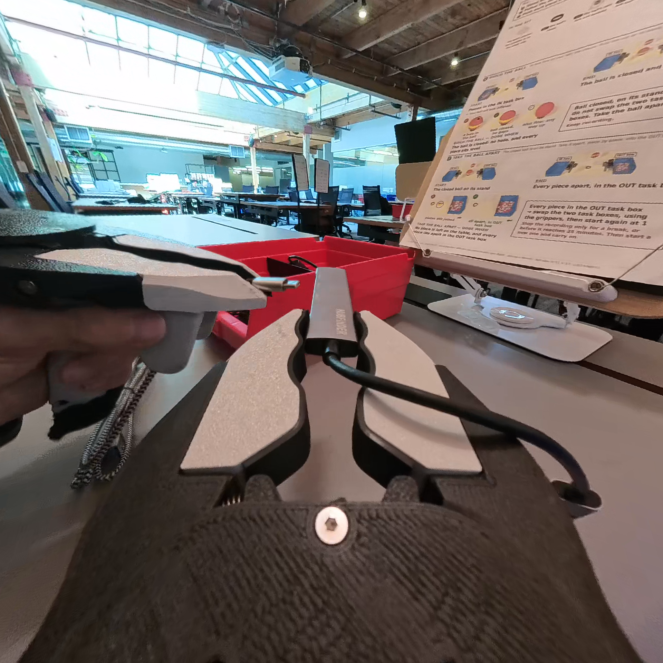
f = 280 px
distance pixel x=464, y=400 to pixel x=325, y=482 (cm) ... 14
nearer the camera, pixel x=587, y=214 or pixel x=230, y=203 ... pixel x=587, y=214
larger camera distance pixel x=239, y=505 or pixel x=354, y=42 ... pixel x=354, y=42
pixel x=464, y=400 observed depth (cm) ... 8
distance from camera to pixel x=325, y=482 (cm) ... 19
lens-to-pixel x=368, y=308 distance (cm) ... 39
